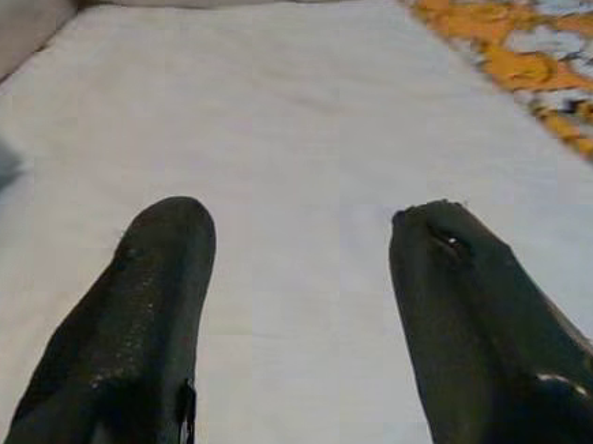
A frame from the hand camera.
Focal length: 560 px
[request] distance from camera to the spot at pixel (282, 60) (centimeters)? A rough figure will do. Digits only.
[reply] 84
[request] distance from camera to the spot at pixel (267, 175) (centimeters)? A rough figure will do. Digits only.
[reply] 57
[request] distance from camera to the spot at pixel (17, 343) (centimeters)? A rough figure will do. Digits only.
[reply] 37
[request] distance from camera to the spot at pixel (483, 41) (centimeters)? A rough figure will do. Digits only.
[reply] 91
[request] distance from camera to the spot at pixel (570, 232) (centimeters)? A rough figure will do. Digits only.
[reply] 51
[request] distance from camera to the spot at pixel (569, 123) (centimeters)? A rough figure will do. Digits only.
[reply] 66
